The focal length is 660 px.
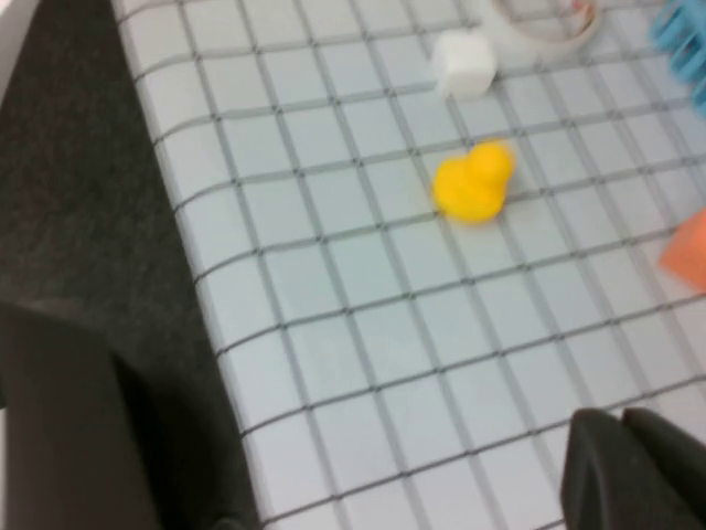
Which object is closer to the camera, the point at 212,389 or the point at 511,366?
the point at 511,366

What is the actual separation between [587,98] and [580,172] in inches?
2.51

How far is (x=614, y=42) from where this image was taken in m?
0.509

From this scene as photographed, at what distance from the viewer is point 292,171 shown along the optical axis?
42.1 centimetres

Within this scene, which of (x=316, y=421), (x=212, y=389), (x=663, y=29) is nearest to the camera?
(x=316, y=421)

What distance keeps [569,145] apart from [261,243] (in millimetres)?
231

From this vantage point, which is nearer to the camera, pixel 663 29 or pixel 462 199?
pixel 462 199

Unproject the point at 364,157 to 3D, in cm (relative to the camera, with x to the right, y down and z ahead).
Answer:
(1.3, -7.5, 43.5)

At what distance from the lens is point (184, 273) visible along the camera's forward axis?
1250 millimetres

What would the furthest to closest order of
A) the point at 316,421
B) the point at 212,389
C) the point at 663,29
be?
the point at 212,389
the point at 663,29
the point at 316,421

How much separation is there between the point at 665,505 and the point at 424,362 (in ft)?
1.018

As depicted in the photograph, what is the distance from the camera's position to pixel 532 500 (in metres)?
0.374

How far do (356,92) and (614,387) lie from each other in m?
0.250

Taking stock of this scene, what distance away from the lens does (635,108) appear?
492 mm

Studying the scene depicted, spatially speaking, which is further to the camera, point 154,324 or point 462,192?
point 154,324

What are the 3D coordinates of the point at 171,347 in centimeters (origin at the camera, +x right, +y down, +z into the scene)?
(-31.0, 13.4, 119.9)

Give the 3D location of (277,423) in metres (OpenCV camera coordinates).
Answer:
(-0.036, 0.082, 0.363)

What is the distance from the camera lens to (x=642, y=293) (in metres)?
0.435

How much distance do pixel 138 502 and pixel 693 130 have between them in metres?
0.890

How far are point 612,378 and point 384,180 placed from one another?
0.612ft

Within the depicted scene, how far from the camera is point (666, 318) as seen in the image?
0.432m

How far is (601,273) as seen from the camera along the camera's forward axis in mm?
435

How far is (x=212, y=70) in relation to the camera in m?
0.435
